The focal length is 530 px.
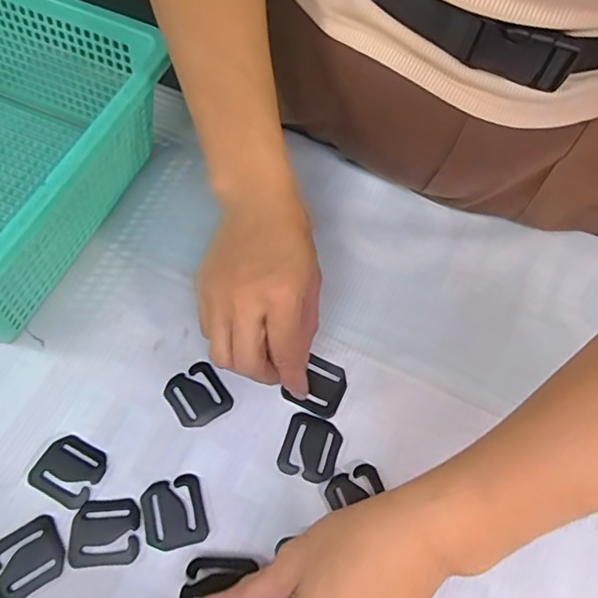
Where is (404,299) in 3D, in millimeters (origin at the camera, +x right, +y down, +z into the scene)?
(77, 0, 387)

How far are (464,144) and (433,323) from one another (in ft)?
0.41

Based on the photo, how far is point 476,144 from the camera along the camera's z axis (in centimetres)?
31.9

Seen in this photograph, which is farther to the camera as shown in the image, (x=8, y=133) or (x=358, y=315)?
(x=8, y=133)

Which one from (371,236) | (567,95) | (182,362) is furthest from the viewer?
(371,236)

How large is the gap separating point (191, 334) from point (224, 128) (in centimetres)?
14.1

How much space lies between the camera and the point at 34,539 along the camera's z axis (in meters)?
0.30

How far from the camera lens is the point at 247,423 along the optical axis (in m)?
0.34

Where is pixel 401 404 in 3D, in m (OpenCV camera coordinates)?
(0.067, 0.069, 0.351)

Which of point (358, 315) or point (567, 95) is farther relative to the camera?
point (358, 315)

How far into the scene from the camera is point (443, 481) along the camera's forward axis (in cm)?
22.8

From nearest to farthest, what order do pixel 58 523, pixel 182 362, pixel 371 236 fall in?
pixel 58 523
pixel 182 362
pixel 371 236

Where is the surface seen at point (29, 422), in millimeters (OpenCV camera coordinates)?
(-169, 78, 335)

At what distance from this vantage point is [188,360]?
1.180 feet

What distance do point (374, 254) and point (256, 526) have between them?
0.673ft

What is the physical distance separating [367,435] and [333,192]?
0.632 ft

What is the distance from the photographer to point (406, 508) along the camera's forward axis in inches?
9.05

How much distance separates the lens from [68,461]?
1.066 feet

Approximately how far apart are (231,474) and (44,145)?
303mm

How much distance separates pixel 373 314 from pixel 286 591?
0.630 feet

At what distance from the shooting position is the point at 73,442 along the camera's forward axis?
33.0 cm

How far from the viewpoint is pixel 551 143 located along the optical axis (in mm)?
318

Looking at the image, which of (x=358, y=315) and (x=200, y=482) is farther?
(x=358, y=315)
